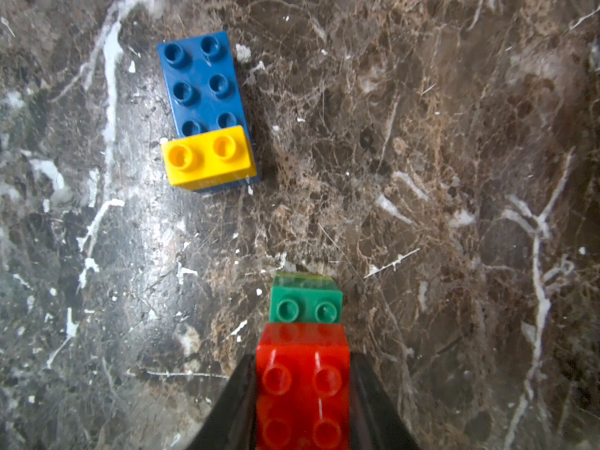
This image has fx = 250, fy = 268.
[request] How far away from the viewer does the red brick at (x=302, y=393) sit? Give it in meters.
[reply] 0.083 meters
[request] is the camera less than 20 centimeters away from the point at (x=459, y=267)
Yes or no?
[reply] yes
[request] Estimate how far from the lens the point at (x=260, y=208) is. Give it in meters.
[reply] 0.137 meters
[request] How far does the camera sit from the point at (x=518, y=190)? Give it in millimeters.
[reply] 144 millimeters
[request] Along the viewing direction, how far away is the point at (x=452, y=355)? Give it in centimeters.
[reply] 14.4 centimeters
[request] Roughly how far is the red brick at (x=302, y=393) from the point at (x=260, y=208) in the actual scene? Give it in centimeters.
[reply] 8.4 centimeters
